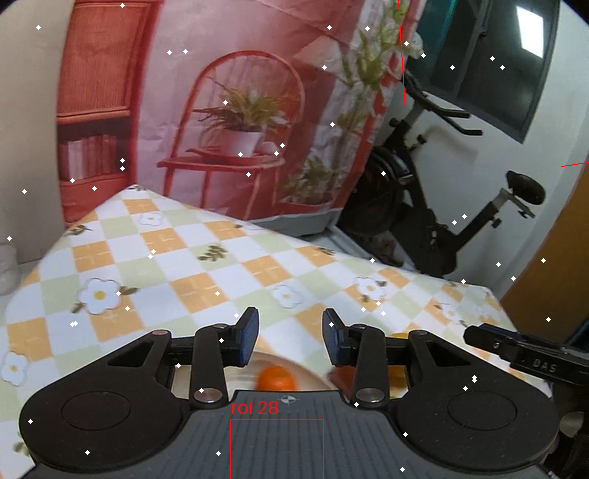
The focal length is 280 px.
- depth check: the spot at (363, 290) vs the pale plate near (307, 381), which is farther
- The spot at (363, 290).
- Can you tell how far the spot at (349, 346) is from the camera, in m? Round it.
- Around 0.10 meters.
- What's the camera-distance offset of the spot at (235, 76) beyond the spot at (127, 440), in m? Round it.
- Around 0.59 meters.
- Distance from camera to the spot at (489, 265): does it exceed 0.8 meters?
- Yes.
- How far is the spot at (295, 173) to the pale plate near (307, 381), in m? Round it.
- Around 0.90 meters.
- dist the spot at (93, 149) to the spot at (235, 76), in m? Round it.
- Around 0.41 meters.
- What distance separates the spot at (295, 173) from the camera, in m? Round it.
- Around 1.04 meters.
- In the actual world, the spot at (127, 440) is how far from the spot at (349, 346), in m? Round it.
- Around 0.09 meters.
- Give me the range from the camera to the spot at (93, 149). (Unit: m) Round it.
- Around 0.50 meters.
